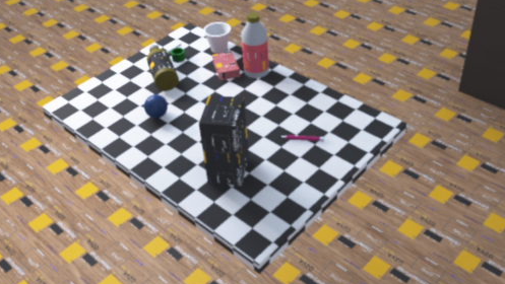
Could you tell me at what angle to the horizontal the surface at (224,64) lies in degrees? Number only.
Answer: 0
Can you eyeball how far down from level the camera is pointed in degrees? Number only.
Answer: 42
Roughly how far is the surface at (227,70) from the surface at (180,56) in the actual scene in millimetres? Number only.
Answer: 154
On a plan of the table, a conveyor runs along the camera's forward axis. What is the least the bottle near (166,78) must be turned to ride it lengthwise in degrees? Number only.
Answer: 16
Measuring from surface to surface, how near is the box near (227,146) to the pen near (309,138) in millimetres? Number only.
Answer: 88
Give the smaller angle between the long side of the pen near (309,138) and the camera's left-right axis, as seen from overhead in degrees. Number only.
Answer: 8
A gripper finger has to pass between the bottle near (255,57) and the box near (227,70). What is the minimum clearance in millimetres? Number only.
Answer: 15
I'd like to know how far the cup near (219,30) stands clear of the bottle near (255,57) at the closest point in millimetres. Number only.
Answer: 83
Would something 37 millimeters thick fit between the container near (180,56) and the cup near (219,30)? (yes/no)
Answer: yes
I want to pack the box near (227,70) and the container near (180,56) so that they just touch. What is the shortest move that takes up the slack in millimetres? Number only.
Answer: 80
